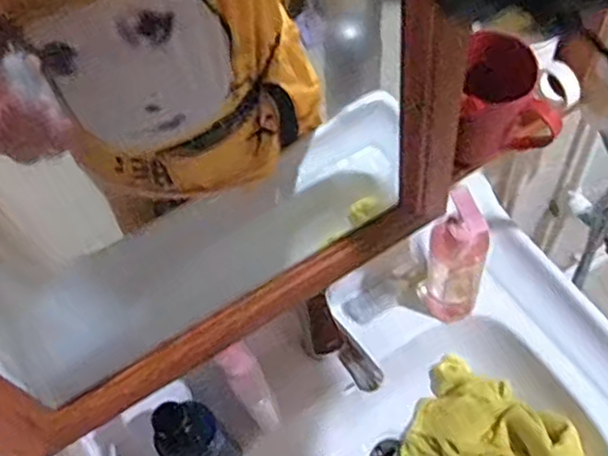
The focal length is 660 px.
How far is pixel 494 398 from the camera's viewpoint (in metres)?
0.85

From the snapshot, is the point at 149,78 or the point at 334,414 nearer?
the point at 149,78

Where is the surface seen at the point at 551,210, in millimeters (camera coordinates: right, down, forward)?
(458, -33, 1198)

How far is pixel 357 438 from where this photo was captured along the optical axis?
919 mm

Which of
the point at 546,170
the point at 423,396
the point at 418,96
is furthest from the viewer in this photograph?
the point at 546,170

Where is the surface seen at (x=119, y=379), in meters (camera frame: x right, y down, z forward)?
(-0.146, 0.120, 0.526)

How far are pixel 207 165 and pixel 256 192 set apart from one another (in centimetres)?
10.1

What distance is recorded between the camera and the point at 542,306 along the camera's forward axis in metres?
0.84

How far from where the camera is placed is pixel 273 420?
0.80m

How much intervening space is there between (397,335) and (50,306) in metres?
0.46

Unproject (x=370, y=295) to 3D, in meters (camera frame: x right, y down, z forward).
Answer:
(0.090, 0.092, 0.883)

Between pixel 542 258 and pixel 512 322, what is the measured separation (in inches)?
3.71

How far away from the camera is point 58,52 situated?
2.401ft

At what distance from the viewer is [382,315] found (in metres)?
0.88

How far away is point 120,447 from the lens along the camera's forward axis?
0.80m

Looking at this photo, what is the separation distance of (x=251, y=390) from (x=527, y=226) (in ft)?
2.34

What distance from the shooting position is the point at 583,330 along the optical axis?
804 millimetres

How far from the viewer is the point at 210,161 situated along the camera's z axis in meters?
0.95

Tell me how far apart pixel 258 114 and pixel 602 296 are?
3.896ft

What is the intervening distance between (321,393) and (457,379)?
0.19 meters

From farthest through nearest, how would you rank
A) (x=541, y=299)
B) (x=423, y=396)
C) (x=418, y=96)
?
(x=423, y=396) > (x=541, y=299) > (x=418, y=96)

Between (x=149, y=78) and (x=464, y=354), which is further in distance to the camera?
(x=464, y=354)
